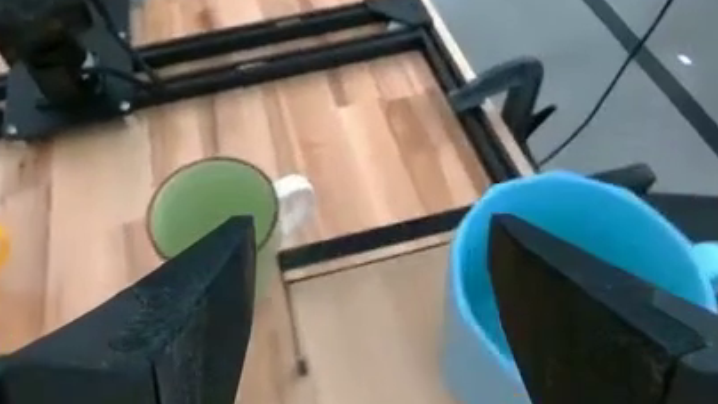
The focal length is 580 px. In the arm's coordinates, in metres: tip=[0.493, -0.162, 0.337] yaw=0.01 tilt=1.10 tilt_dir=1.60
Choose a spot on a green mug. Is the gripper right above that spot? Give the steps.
Green mug: pixel (210, 205)
Where the gripper would land: below the picture
Error right in the picture ≈ -0.104 m
Error up in the picture ≈ 0.185 m
Picture right, in the arm's axes = (cos(yaw), sin(yaw)) = (cos(0.01), sin(0.01)) = (1.000, 0.010)
Picture up, in the arm's axes = (-sin(yaw), cos(yaw)) = (-0.010, 1.000)
Move = error right × picture right + error up × picture up = -0.104 × (1.000, 0.010) + 0.185 × (-0.010, 1.000) = (-0.106, 0.184) m
New position = tip + move = (0.493, -0.162) + (-0.106, 0.184) = (0.387, 0.022) m
Length of the move = √((-0.106)² + 0.184²) = 0.212 m
Lined up (within 0.02 m)? 0.212 ≥ 0.02, so no
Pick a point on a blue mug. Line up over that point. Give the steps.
Blue mug: pixel (614, 226)
Where the gripper would land: below the picture
Error right in the picture ≈ 0.099 m
Error up in the picture ≈ 0.068 m
Picture right, in the arm's axes = (cos(yaw), sin(yaw)) = (cos(0.01), sin(0.01)) = (1.000, 0.010)
Picture up, in the arm's axes = (-sin(yaw), cos(yaw)) = (-0.010, 1.000)
Move = error right × picture right + error up × picture up = 0.099 × (1.000, 0.010) + 0.068 × (-0.010, 1.000) = (0.098, 0.069) m
New position = tip + move = (0.493, -0.162) + (0.098, 0.069) = (0.591, -0.093) m
Length of the move = √(0.098² + 0.069²) = 0.120 m
Lined up before the move (within 0.02 m)? 0.120 ≥ 0.02, so no
